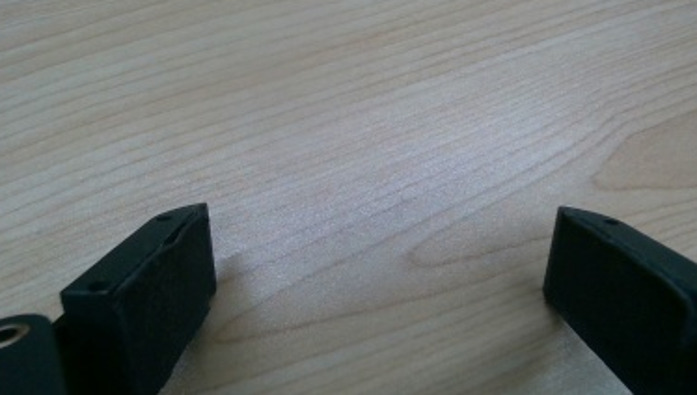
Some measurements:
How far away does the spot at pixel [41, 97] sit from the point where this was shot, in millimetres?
Approx. 131 millimetres.
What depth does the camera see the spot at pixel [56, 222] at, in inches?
Approx. 4.4 inches.
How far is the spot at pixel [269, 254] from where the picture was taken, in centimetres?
Approx. 10.9 centimetres.
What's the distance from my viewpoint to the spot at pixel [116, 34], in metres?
Approx. 0.145 metres.
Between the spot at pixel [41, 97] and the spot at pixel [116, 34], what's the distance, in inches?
Approx. 1.3 inches.
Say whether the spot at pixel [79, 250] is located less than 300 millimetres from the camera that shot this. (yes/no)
Yes.
